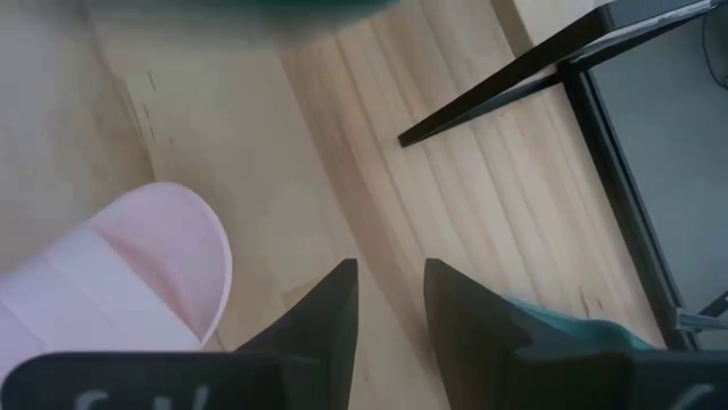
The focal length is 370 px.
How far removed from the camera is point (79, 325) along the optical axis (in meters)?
0.173

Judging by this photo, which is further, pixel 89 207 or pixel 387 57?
pixel 387 57

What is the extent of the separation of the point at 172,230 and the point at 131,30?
0.145 meters

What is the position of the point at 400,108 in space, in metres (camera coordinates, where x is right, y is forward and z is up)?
(0.034, 0.312, 0.083)

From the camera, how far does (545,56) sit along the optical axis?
17.1 cm

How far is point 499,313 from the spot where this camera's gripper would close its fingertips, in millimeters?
41

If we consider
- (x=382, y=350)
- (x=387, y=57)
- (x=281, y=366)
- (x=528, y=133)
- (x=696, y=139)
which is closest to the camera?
(x=281, y=366)

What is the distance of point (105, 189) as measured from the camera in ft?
0.766

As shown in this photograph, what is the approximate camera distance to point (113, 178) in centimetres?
23.6

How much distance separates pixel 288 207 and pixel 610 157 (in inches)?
12.85

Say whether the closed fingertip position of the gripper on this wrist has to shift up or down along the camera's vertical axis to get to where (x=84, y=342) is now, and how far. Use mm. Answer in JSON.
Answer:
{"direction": "down", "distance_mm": 45}

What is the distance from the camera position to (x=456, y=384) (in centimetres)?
8.1

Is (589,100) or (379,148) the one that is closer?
(379,148)

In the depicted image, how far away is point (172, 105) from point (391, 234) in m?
0.185

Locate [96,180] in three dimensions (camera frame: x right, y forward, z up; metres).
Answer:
(-0.168, 0.232, 0.017)

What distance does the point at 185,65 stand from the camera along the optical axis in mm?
259

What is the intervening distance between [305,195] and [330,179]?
0.023 meters

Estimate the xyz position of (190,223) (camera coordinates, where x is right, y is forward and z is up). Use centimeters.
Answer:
(-10.4, 22.3, -1.0)

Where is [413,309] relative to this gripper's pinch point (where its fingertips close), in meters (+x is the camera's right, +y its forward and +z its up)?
(0.031, 0.184, -0.063)

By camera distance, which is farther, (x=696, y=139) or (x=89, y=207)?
(x=696, y=139)

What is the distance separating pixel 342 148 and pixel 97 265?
176 millimetres

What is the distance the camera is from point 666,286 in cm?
37.4

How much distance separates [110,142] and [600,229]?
43.3 centimetres

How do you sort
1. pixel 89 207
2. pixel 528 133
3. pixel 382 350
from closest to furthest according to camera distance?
pixel 89 207 → pixel 382 350 → pixel 528 133

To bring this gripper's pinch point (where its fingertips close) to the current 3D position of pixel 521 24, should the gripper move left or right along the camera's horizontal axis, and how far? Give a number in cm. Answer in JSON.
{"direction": "right", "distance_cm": 6.6}

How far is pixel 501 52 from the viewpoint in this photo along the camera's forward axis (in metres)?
0.357

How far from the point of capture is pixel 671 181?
40.6cm
